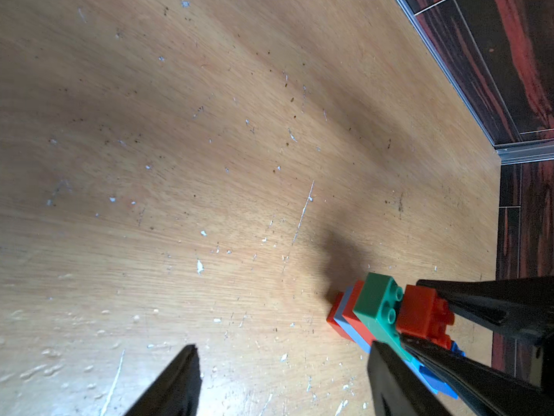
* **the spot at pixel (330, 364) observed depth:** 10 in.
* **true distance the spot at pixel (345, 15) to the spot at pixel (260, 378):** 14 in.
* **the spot at pixel (260, 378) depth from viewpoint:** 8 in.
* **the spot at pixel (345, 15) range from camera:** 11 in.
* **farther item, the spot at pixel (312, 75) vs the spot at pixel (50, 179):** The spot at pixel (312, 75).
* **the spot at pixel (115, 365) distance from lens:** 6 in.
* **camera range to the spot at pixel (503, 173):** 28 in.
